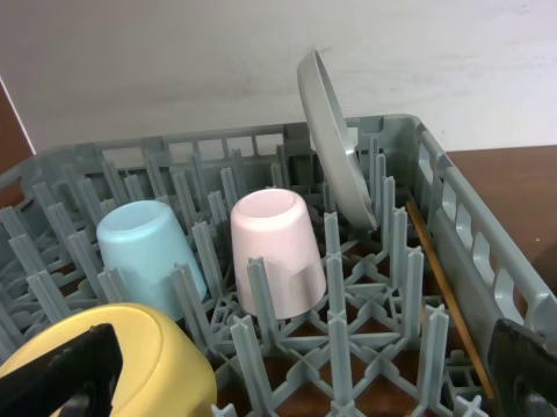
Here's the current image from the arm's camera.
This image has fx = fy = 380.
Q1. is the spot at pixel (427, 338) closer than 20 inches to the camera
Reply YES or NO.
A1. YES

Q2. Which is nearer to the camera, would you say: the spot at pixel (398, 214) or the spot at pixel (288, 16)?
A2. the spot at pixel (398, 214)

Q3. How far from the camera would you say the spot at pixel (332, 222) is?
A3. 11.6 inches

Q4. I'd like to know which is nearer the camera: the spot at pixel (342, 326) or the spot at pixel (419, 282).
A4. the spot at pixel (342, 326)

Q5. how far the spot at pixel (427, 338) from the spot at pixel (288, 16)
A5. 18.9 inches

